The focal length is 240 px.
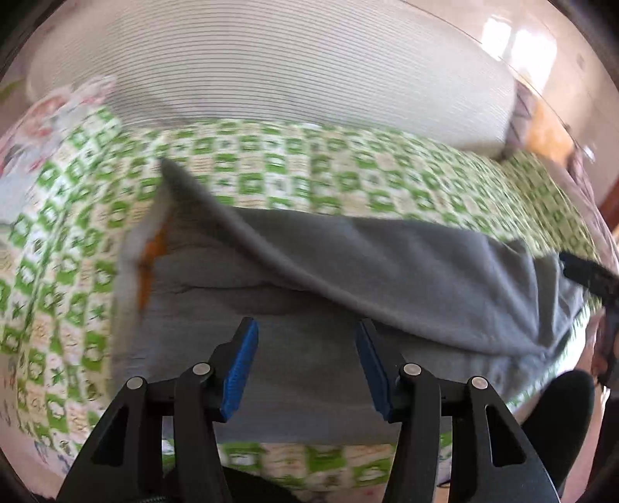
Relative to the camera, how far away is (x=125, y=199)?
0.261 metres

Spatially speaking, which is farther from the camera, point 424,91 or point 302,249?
point 424,91

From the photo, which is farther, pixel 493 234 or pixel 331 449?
pixel 493 234

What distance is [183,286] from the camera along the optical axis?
0.669ft

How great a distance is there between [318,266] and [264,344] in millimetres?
86

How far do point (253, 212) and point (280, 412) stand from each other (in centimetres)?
18.7

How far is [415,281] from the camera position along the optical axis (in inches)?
8.60

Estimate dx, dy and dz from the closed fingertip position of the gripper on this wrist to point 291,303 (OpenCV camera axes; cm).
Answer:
(-1.4, 0.3, 7.9)

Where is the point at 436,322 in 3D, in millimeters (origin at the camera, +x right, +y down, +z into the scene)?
(128, 61, 204)

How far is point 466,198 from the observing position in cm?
36.1

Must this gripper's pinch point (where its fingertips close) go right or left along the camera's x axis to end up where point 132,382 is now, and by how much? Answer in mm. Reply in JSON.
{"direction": "left", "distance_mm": 62}

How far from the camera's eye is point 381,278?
0.218 m

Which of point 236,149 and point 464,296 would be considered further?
point 236,149

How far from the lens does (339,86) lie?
0.406 m

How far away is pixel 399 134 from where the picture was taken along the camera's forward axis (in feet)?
1.456

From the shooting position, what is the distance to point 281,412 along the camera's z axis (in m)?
0.159

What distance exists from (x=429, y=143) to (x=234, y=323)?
53.9 cm

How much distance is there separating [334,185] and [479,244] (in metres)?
0.220

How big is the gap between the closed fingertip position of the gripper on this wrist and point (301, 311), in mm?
78

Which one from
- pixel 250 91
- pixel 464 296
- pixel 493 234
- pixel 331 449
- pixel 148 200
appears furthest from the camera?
pixel 250 91

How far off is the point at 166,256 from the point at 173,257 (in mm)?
10

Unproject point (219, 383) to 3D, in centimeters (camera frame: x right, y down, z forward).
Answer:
(-2.9, 4.1, 6.9)

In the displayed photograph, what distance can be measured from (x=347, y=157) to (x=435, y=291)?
10.27 inches

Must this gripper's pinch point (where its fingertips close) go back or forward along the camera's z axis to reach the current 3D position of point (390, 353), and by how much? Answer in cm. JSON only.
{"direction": "back", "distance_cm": 4.6}

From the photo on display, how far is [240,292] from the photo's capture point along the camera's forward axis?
0.685 feet

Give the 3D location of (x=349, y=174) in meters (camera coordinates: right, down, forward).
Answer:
(0.067, -0.133, 0.349)

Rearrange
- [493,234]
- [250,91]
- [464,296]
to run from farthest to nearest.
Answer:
1. [250,91]
2. [493,234]
3. [464,296]
